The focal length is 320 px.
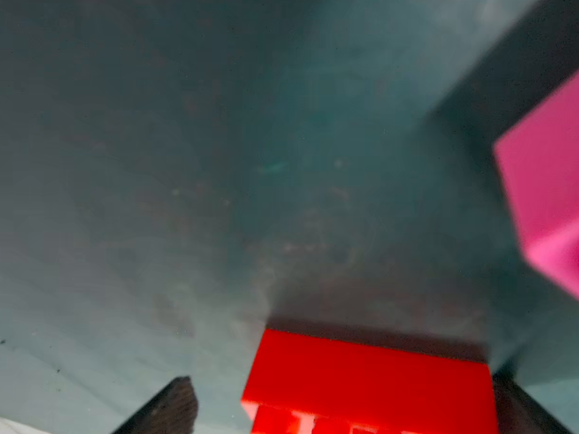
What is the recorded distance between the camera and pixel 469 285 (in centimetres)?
6.0

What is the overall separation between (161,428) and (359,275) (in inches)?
2.39

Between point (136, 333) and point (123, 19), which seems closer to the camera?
point (123, 19)

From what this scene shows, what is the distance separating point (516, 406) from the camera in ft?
0.26

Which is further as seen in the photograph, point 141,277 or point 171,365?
point 171,365

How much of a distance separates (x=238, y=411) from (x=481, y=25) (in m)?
0.19

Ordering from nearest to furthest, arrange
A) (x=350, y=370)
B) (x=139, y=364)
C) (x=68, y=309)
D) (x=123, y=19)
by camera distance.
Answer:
1. (x=123, y=19)
2. (x=350, y=370)
3. (x=68, y=309)
4. (x=139, y=364)

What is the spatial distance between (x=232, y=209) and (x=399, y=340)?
55 mm

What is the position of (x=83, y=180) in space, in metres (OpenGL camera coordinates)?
(-0.040, 0.007, -0.073)

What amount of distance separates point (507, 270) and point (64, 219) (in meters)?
0.10

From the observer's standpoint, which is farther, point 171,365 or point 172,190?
point 171,365

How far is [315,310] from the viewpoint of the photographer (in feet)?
0.28

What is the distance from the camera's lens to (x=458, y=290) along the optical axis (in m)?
0.06

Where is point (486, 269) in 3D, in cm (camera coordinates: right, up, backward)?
(3.8, -0.9, -5.6)

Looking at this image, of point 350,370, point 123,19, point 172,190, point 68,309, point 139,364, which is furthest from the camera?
point 139,364

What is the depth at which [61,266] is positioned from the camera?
0.10m

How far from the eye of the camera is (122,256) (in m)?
0.09

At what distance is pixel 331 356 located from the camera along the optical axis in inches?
3.54

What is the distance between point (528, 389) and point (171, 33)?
0.12m

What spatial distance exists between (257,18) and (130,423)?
8.5 cm

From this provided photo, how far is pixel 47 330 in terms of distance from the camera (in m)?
0.15

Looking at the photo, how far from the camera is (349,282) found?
0.233 feet

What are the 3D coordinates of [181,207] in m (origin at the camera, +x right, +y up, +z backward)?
(-0.021, 0.002, -0.070)
